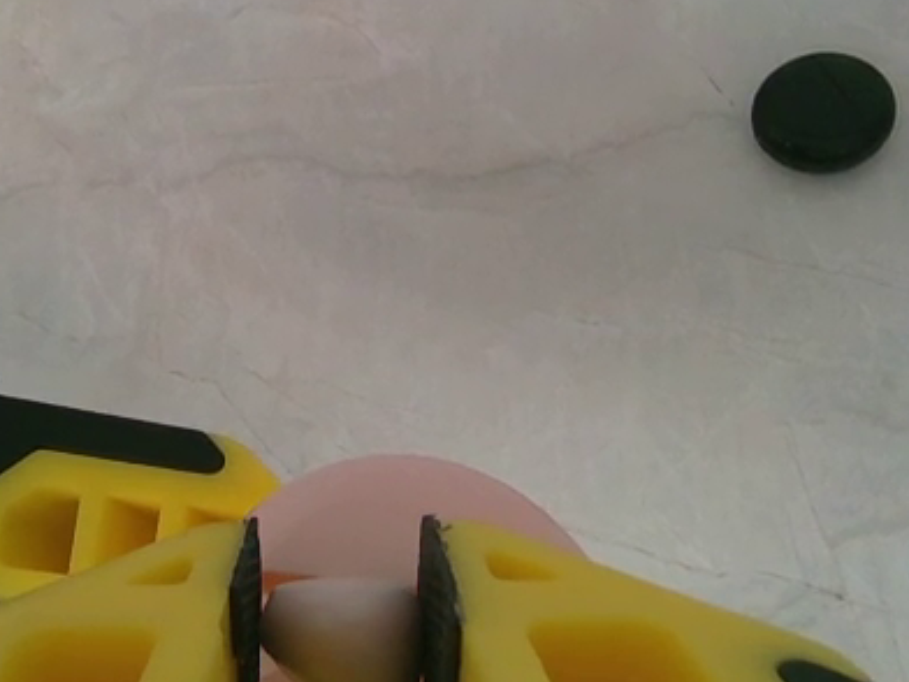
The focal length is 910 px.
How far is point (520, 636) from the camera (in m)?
0.066
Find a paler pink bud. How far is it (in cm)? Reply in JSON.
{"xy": [348, 659], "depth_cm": 8.5}
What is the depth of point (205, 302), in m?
0.451
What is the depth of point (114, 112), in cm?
52.7
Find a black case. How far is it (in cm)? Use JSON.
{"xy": [824, 110], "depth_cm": 34.5}
